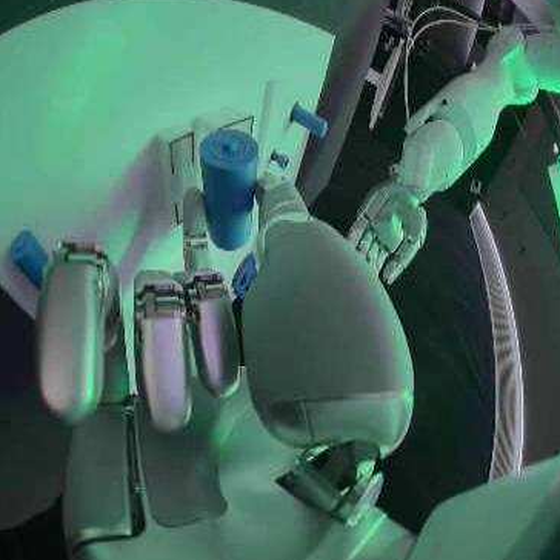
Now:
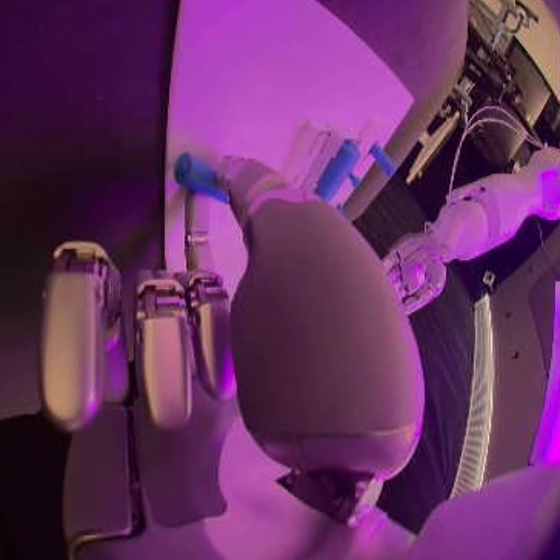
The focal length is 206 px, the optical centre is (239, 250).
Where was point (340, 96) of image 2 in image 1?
[195, 77]
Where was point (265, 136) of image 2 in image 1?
[98, 190]
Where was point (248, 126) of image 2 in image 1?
[66, 197]
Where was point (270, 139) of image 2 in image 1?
[108, 188]
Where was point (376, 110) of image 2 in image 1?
[275, 67]
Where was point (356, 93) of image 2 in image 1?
[223, 61]
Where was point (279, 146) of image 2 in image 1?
[130, 187]
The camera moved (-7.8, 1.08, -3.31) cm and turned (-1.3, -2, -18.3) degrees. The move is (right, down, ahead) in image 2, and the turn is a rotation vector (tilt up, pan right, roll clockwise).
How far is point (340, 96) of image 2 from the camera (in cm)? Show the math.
Match in image 1: (195, 77)
Lens distortion: too large to triangulate
Estimated depth ≈ 14.0 cm
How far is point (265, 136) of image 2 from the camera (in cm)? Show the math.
Match in image 1: (98, 190)
Lens distortion: too large to triangulate
Estimated depth ≈ 13.0 cm
